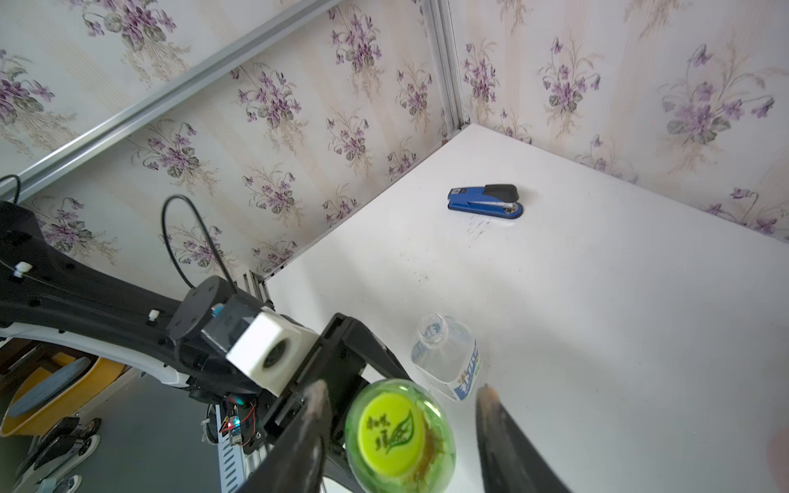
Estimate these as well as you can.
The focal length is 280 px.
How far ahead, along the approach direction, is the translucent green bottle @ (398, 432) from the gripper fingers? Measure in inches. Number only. 0.3
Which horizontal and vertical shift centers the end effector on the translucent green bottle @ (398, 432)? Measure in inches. left by 0.0, down by 1.2
